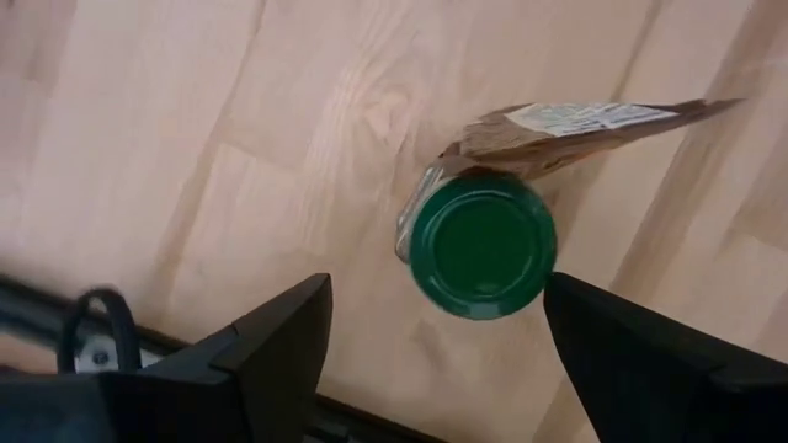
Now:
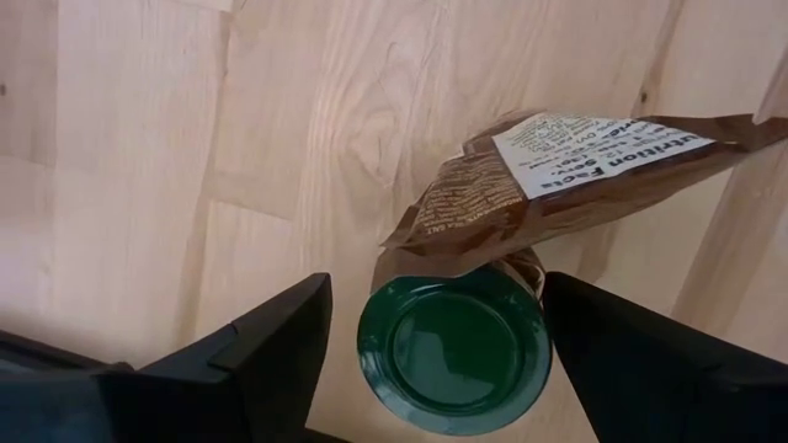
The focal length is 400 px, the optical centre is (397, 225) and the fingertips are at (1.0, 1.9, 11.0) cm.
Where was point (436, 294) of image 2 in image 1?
[474, 200]
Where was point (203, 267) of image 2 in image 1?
[200, 205]
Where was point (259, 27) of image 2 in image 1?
out of view
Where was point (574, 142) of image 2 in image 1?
[577, 113]
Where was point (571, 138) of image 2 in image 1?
[574, 113]
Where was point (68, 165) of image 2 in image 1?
[66, 95]
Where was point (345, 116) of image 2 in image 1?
[365, 86]
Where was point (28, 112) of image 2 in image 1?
[35, 30]
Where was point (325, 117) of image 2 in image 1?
[347, 83]
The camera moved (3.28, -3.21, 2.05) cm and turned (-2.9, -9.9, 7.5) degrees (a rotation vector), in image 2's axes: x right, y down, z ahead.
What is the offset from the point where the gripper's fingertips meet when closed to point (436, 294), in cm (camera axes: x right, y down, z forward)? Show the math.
Same point in image 1: (474, 200)
Lens distortion: small
Without the rotation = (474, 200) rotated by (2.9, 9.9, -7.5) degrees = (544, 163)
Shift in y = 163 − 294 = -131 px
Pixels from centre = 163 − 225 = -62 px
Depth = (focal length × move down − pixels from centre × move ahead) / shift = (400 × (-3.21) − (-62) × 2.05) / (-131) = (-1284 − (-127.1)) / (-131) = -1156.9 / (-131) = 8.8 cm
Right of the camera = (x − centre x) × depth / focal length = (436 − 397) × 8.8 / 400 = 0.9 cm
Down from the camera = (y − centre y) × depth / focal length = (294 − 225) × 8.8 / 400 = 1.5 cm
From the fingertips = (right, down, depth) − fingertips = (0.9, 1.5, 8.8) − (1.0, 1.9, 11.0) = (-0.1, -0.4, -2.2) cm
Between the fingers? maybe
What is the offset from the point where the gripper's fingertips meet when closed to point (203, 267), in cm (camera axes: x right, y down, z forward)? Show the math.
Same point in image 1: (200, 205)
Lens distortion: small
Without the rotation = (200, 205) rotated by (2.9, 9.9, -7.5) degrees = (277, 207)
Shift in x = 277 − 203 = 74 px
Pixels from centre = 277 − 397 = -120 px
Depth = (focal length × move right − pixels from centre × move ahead) / shift = (400 × 3.28 − (-120) × 2.05) / 74 = (1312 − (-246)) / 74 = 1558 / 74 = 21.1 cm
Right of the camera = (x − centre x) × depth / focal length = (203 − 397) × 21.1 / 400 = -10.2 cm
Down from the camera = (y − centre y) × depth / focal length = (267 − 225) × 21.1 / 400 = 2.2 cm
From the fingertips = (right, down, depth) − fingertips = (-10.2, 2.2, 21.1) − (1.0, 1.9, 11.0) = (-11.2, 0.3, 10.1) cm
Between the fingers? no
